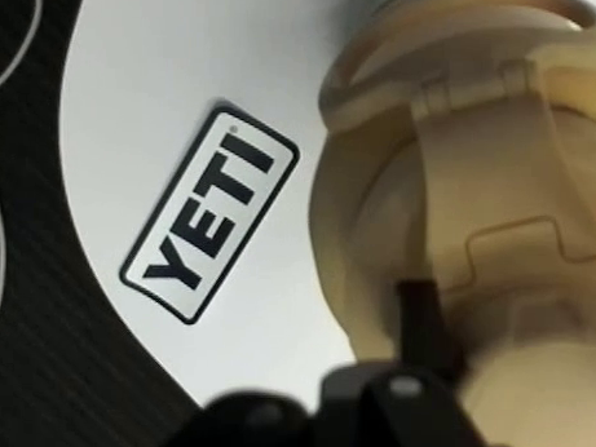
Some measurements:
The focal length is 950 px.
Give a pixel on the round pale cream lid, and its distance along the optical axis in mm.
[564, 425], 154 mm

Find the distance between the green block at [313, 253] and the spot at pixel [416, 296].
I can't see the green block here.

